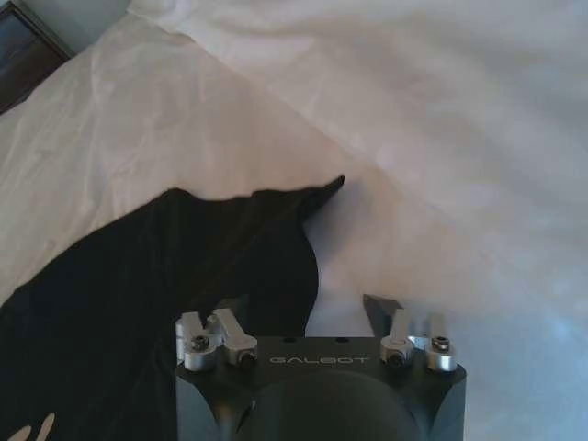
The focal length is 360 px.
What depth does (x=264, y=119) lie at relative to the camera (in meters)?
0.377

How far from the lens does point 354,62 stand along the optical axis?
0.271m

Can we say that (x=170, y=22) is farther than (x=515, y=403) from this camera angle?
Yes

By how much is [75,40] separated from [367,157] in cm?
342.0

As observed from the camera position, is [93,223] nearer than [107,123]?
Yes

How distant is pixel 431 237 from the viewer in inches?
7.78

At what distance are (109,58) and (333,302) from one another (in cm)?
92.2

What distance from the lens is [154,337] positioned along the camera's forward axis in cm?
28.2

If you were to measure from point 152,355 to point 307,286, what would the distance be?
0.440 feet

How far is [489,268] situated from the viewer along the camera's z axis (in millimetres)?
172

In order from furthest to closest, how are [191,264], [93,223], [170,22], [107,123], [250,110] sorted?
[170,22] > [107,123] > [93,223] > [250,110] > [191,264]

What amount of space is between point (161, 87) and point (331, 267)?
531 mm

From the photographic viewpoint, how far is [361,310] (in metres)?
0.208

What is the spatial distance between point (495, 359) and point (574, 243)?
6.1cm

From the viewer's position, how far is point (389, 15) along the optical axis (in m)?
0.269

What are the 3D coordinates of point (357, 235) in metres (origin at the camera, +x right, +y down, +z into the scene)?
(0.044, 0.008, 0.234)

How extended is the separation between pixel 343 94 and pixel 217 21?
30.5 cm

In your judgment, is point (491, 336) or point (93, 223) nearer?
point (491, 336)

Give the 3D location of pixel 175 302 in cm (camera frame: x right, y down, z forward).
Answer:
(-9.4, 6.5, 29.2)

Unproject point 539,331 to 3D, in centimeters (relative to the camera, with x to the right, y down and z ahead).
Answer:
(10.7, 4.7, 15.3)

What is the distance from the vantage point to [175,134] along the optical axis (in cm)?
46.5

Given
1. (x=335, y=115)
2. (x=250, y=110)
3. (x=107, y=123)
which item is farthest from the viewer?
(x=107, y=123)

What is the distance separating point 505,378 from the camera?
0.155m
